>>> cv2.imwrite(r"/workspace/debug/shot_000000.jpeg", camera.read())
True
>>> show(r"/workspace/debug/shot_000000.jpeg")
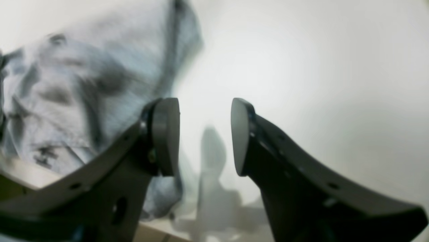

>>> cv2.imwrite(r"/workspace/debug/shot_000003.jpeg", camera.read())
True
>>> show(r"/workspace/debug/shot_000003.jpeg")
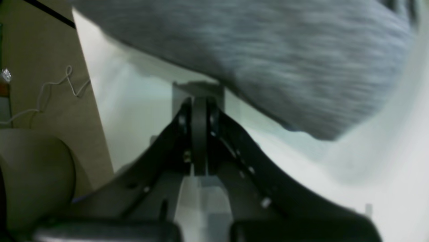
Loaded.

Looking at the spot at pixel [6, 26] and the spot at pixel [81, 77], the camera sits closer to the spot at pixel [81, 77].
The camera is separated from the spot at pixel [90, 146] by 1095 mm.
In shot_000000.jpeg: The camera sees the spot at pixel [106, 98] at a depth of 169 mm.
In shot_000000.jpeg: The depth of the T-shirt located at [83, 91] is 159 mm.
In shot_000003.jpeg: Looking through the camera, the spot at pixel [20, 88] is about 1267 mm away.
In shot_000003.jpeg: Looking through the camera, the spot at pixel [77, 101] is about 1105 mm away.
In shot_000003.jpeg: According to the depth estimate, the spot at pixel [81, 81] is 1086 mm from the camera.
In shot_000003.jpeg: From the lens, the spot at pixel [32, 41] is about 1204 mm away.
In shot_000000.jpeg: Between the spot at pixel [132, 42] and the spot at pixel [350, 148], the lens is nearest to the spot at pixel [350, 148].
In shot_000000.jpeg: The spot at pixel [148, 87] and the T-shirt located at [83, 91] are 54 mm apart.
